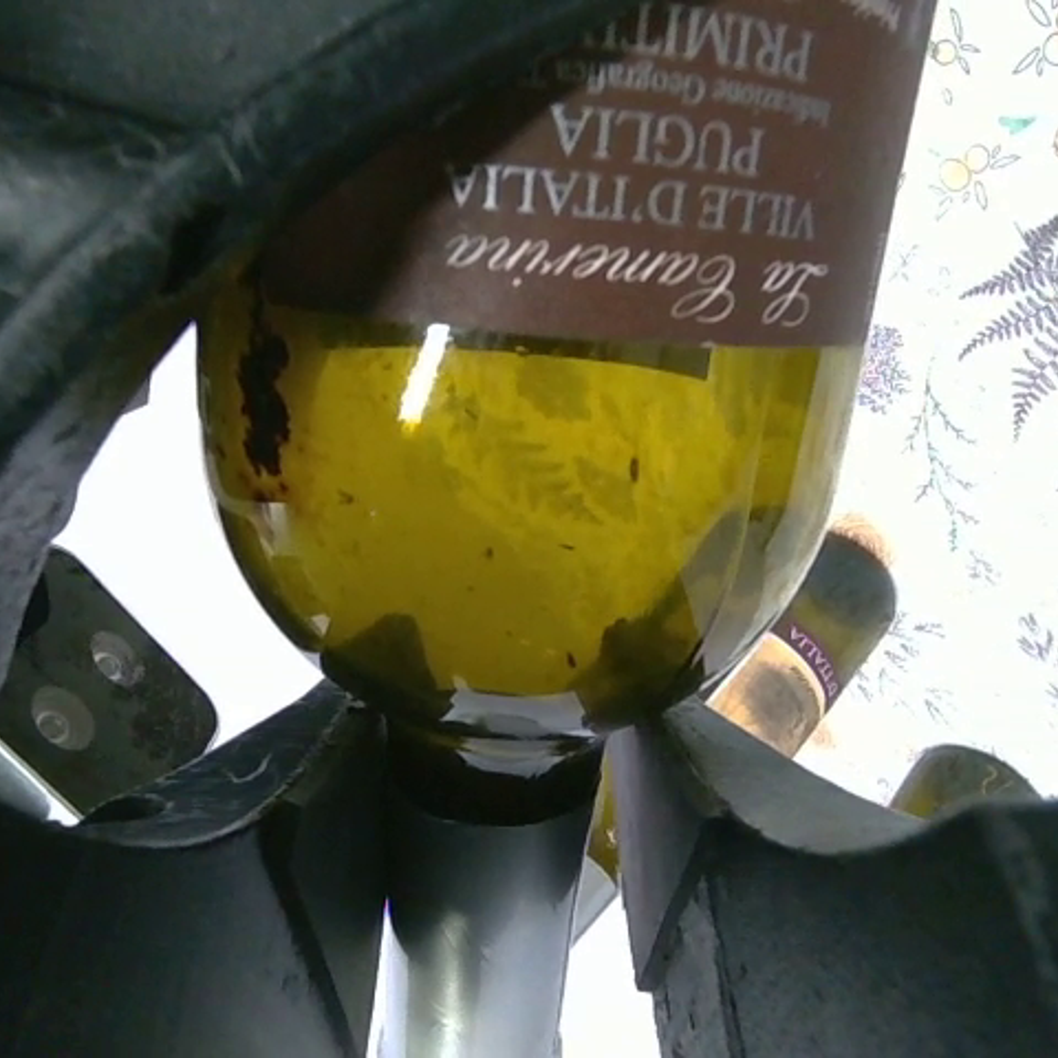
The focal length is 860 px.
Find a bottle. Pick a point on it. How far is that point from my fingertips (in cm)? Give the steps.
Where the fingertips would meet: at (507, 648), depth ~ 14.9 cm
Bottle: at (527, 391), depth ~ 7.1 cm
Forward = object depth - fingertip depth = 7.1 - 14.9 = -7.8 cm
Right of the fingertips ~ 0.3 cm
Down from the fingertips ~ -3.1 cm
Total distance = sqrt(forward**2 + right**2 + down**2) = sqrt((-7.8)**2 + 0.3**2 + (-3.1)**2) = 8.4 cm
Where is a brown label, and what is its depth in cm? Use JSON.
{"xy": [679, 181], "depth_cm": 6.6}
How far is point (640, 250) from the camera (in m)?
0.067
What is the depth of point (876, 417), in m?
0.412
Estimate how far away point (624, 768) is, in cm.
8.5
